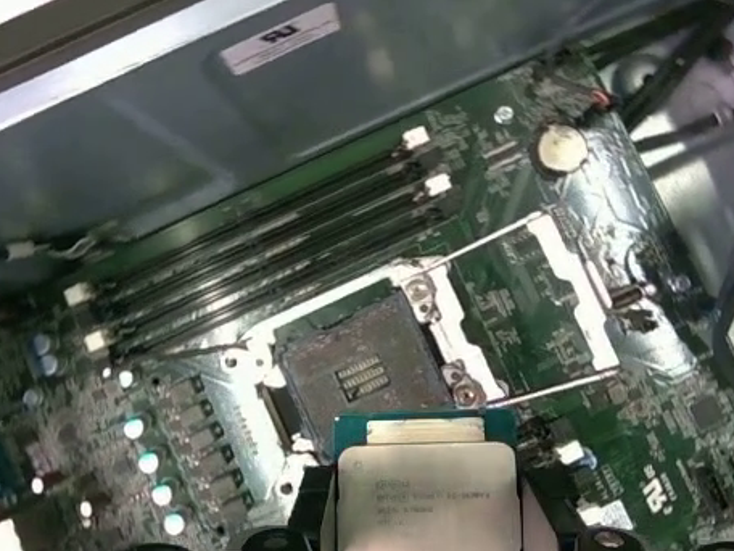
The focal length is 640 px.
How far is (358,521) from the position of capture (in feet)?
0.507

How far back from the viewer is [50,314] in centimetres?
27.3

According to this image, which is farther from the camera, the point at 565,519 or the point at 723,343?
the point at 723,343

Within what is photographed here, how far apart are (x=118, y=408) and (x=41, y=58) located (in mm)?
182

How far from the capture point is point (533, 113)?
264 millimetres

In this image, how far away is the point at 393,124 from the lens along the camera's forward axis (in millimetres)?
266

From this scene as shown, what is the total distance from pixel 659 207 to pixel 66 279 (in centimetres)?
25.0

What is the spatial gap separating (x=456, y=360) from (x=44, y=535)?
0.177 meters

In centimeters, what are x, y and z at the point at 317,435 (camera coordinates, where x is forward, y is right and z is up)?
(26.1, -1.9, -6.4)

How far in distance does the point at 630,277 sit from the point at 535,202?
50 mm

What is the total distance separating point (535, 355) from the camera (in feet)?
0.856

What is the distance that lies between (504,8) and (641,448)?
179 mm

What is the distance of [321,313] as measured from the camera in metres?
0.265

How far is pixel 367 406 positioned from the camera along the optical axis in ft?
0.854

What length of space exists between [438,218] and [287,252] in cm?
6.4

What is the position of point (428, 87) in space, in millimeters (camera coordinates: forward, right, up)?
(251, 25, 75)

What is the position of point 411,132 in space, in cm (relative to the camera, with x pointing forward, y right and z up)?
(24.9, 1.8, 5.6)

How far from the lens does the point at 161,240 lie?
0.270 metres

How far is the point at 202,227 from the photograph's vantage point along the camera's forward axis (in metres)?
0.270

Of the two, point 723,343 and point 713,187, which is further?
point 713,187

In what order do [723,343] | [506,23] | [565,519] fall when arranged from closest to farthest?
1. [565,519]
2. [506,23]
3. [723,343]

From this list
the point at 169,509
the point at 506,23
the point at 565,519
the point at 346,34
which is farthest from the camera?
the point at 169,509

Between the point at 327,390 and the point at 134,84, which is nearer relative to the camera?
the point at 134,84
